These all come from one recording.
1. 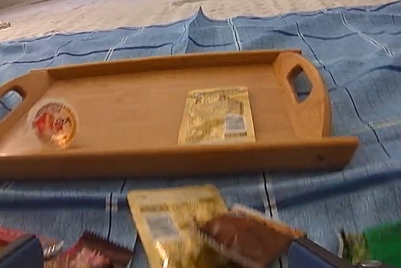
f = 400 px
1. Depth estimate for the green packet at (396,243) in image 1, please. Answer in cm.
18.8
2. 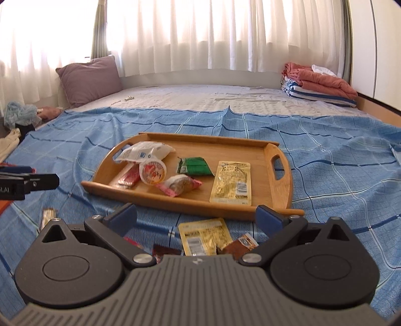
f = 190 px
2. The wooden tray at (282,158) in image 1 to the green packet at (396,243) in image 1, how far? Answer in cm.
11.4
